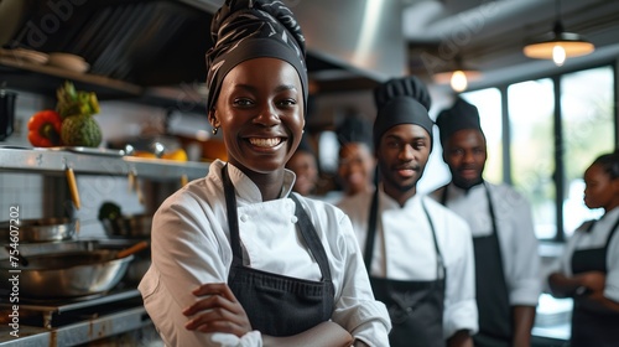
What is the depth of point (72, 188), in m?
1.443
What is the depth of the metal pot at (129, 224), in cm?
182.1
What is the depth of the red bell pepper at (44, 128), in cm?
157.4
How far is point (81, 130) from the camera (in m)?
1.534
